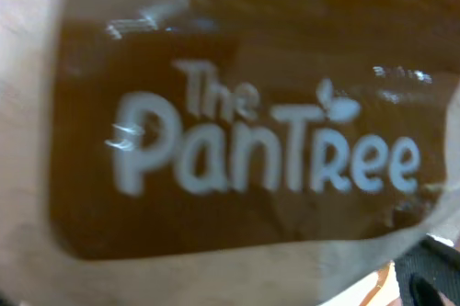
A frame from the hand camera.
### Which way is the brown Pantree packet at column 250, row 107 from the hand, and how far along each of the hand's axes? Report lengths in millimetres.
Right: 4 millimeters / up: 57 millimeters / back: 28 millimeters.

